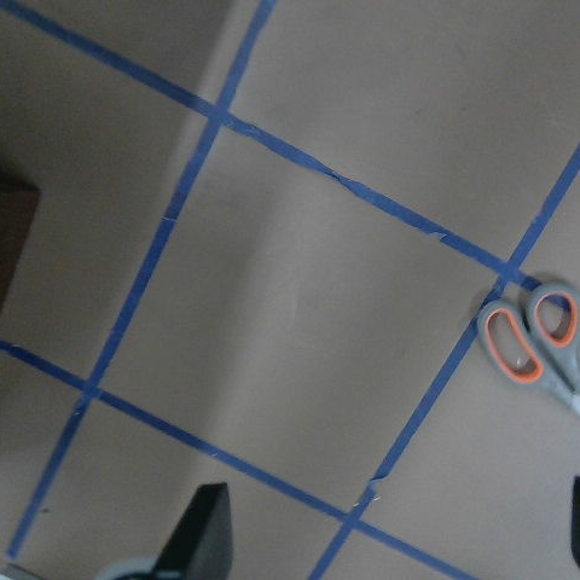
the scissors at <552, 369> forward separation from the jaw tips along the gripper's pointing direction (millimetres): 263
lateral move to align with the scissors at <552, 369> (millimetres; count right as positive): 136
